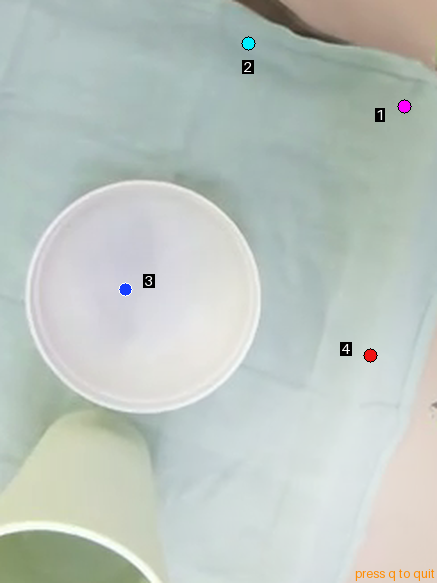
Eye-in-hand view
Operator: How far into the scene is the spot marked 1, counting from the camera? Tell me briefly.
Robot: The depth is 341 millimeters.
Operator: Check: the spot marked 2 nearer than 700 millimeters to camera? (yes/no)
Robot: yes
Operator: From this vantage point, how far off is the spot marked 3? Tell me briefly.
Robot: Maybe 357 millimeters.
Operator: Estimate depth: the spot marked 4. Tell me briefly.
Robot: Looks like 356 millimeters.
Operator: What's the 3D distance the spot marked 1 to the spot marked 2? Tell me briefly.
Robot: About 93 millimeters apart.
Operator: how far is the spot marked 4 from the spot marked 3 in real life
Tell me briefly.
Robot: Looks like 140 millimeters.
